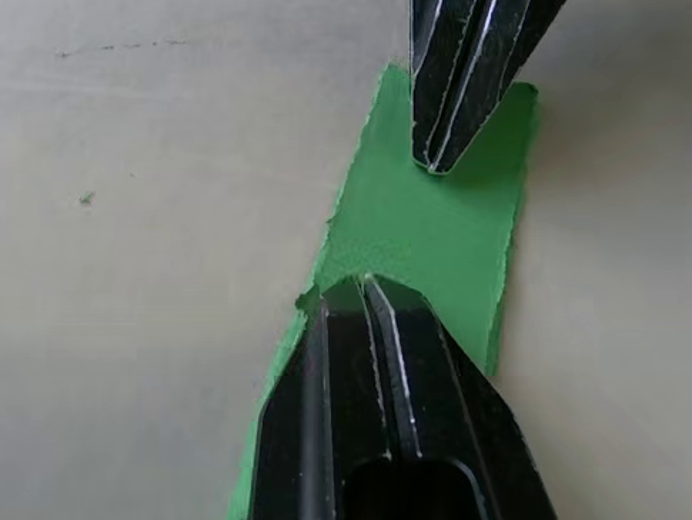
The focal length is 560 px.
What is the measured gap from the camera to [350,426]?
0.202ft

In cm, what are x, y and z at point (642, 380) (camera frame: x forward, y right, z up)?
(10.4, 5.4, -2.2)

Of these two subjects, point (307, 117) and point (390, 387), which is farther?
point (307, 117)

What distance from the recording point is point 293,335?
10.4 centimetres

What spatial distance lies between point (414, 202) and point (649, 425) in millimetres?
60

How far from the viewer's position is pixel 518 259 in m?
0.11

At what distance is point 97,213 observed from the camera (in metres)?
0.12

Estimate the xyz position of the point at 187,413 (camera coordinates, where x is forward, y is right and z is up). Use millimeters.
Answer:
(97, -28, -27)

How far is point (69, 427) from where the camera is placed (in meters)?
0.10

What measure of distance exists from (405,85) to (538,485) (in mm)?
100

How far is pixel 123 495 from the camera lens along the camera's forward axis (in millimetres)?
90

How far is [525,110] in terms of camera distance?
5.17 inches

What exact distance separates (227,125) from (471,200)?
0.06m

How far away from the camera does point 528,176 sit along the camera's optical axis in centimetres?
12.3

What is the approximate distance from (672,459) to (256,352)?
0.244 feet

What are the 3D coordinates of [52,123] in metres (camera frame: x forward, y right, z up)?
(0.129, -0.070, 0.032)

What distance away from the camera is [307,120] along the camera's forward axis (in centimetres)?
13.0

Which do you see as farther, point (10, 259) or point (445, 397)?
point (10, 259)

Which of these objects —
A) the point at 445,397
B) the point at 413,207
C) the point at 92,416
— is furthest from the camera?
the point at 413,207

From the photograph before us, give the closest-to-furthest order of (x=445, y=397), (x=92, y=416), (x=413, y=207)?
(x=445, y=397)
(x=92, y=416)
(x=413, y=207)

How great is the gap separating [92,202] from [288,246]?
0.04 m
